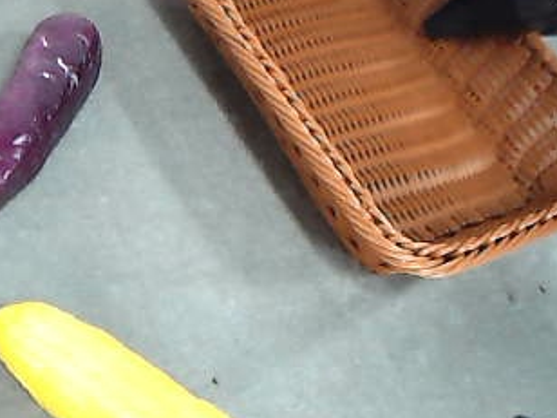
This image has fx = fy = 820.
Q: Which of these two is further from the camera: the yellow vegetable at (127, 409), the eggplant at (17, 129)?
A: the eggplant
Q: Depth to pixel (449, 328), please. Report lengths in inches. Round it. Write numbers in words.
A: eighteen inches
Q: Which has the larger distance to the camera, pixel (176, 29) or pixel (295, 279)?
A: pixel (176, 29)
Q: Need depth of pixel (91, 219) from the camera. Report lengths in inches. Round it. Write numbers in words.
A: sixteen inches
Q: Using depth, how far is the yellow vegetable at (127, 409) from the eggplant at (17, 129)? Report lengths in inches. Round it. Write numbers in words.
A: six inches
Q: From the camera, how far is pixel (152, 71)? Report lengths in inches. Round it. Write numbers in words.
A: twenty inches
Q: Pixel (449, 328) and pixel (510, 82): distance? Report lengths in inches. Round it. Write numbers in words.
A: seven inches
